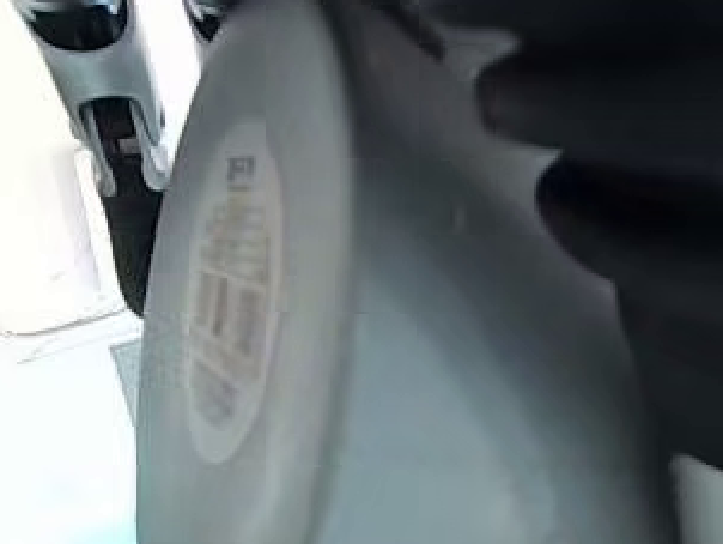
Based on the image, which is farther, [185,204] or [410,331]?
[185,204]

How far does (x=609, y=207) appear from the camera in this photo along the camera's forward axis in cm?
6.1

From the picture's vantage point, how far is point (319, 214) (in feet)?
0.231

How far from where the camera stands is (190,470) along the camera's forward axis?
0.090 m

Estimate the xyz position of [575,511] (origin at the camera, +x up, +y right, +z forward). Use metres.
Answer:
(-0.025, 0.023, 0.074)

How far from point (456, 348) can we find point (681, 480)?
2.7cm

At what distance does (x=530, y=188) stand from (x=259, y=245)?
0.097 ft

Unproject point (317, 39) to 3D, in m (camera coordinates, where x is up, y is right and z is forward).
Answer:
(0.023, -0.004, 0.074)

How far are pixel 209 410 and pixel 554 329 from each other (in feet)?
0.136

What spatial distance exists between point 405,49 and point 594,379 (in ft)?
0.130

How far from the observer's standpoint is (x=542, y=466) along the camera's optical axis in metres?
0.072

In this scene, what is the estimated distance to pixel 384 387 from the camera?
0.222 feet

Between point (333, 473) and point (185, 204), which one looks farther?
point (185, 204)

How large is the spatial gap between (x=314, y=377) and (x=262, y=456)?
10 mm

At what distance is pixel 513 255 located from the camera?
0.073 metres

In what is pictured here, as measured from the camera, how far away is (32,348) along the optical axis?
0.998 metres

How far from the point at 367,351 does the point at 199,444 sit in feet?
0.102

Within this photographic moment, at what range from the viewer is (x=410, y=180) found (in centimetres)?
7.0

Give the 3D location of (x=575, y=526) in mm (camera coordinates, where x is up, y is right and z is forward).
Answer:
(-27, 23, 74)

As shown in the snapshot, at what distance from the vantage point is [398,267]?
69 mm
